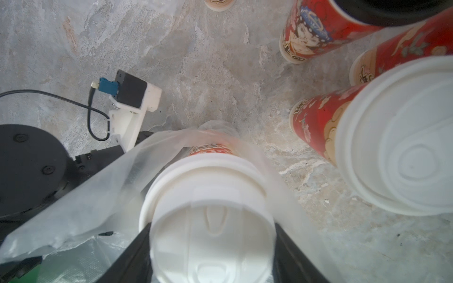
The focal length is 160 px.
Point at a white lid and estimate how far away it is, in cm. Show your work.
Location: (395, 126)
Edge pixels: (394, 68), (394, 211)
Size in the image = 211 - 68 = 143 px
True size: about 8.5 cm
Depth = focal length * true size / size in the image = 160 * 8.5 / 143 = 9.5 cm
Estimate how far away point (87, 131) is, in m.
0.327
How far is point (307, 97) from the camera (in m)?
0.259
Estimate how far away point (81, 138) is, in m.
0.332
